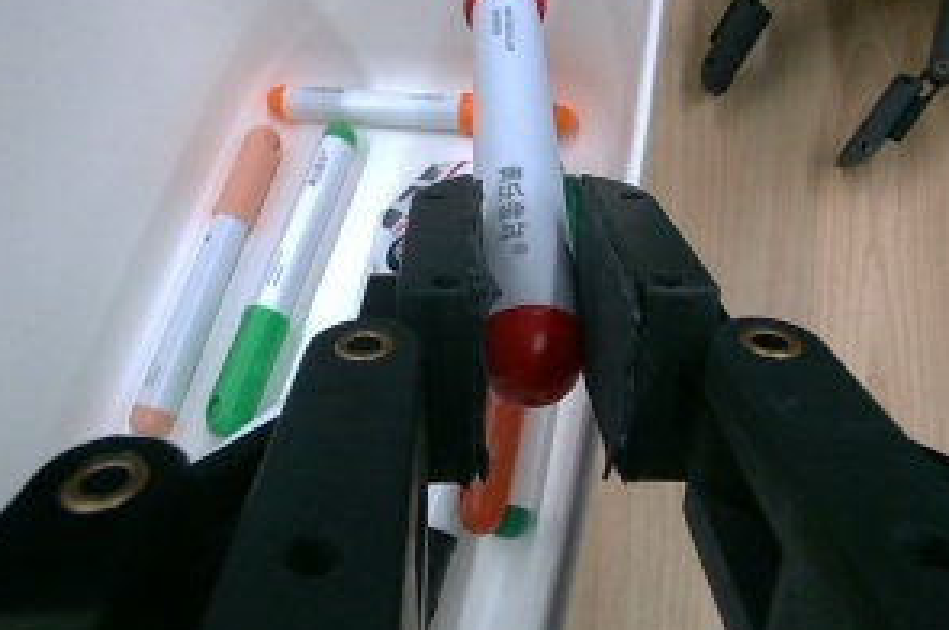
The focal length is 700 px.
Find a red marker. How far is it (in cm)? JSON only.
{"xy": [529, 323], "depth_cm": 10.3}
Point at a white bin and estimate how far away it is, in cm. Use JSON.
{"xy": [46, 62], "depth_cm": 21.6}
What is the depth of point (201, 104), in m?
0.28
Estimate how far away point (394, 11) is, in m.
0.28
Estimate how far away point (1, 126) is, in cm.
20.5
